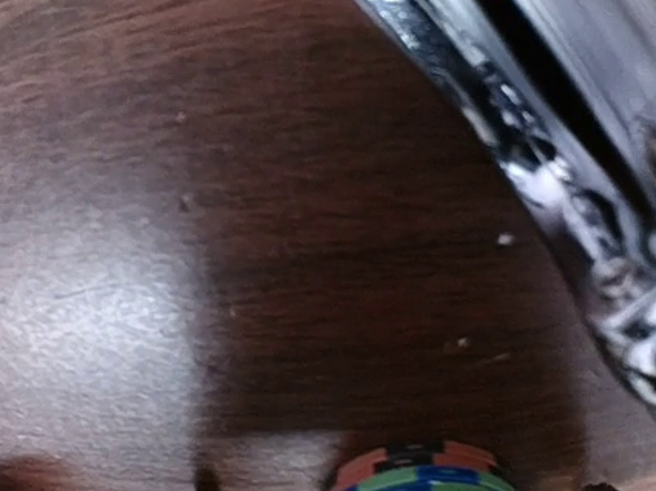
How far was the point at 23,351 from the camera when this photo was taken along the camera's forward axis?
83 mm

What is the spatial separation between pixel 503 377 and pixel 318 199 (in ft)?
0.137

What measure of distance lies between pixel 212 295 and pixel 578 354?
59 millimetres

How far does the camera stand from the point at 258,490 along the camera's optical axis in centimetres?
9.3

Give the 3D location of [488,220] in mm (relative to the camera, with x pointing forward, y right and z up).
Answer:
(69, 22, 3)

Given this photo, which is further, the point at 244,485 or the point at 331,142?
the point at 244,485

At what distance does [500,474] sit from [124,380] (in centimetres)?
6.7

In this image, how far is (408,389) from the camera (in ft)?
0.267

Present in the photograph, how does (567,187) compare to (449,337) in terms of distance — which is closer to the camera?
(567,187)

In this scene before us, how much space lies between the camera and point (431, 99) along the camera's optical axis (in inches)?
2.49

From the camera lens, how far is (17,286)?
0.078 m

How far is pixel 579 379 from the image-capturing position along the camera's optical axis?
0.261ft

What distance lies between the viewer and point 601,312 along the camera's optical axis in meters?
0.035

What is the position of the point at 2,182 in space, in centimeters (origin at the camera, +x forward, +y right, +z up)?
(7.1, -5.1, 0.9)

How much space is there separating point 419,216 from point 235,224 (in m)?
0.025

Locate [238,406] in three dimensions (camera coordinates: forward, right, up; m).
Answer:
(0.085, -0.015, -0.027)

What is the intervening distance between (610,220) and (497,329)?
0.032 m

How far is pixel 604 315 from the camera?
0.113 feet

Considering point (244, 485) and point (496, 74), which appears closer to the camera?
point (496, 74)

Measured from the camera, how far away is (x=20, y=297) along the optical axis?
0.079 meters
